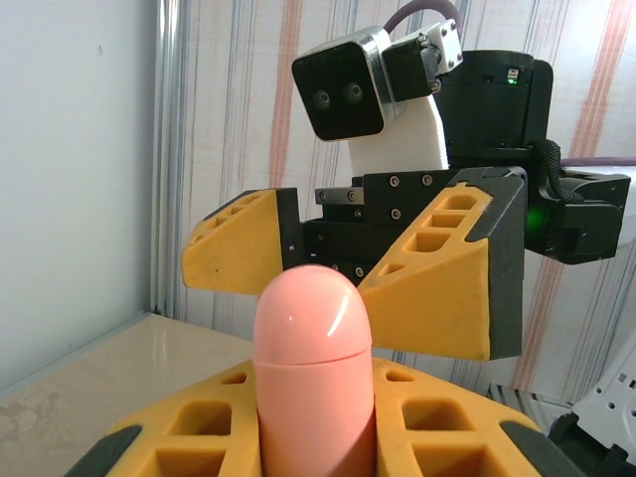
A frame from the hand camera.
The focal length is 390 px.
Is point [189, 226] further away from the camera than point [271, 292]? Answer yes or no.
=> yes
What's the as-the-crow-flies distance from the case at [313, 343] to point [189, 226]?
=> around 33.3 inches
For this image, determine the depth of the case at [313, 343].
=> around 2.4 inches
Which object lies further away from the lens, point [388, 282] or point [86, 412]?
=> point [86, 412]
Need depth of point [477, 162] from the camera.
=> around 9.0 inches
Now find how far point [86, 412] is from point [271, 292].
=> around 24.4 inches
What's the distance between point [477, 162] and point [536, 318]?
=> around 23.0 inches
